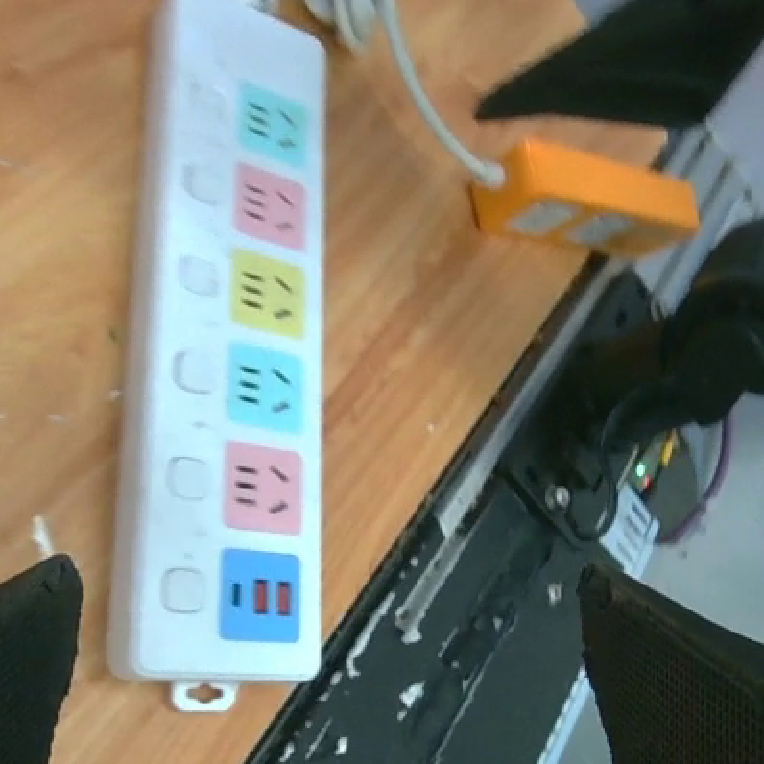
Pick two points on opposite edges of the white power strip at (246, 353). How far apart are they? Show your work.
True size ~ 8.1 cm
Edges: (129, 353), (321, 354)
Apparent size = sqrt((321 - 129)**2 + (354 - 353)**2) = 192 px
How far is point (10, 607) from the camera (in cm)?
11.6
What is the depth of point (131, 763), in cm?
30.3
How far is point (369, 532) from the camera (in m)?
0.39
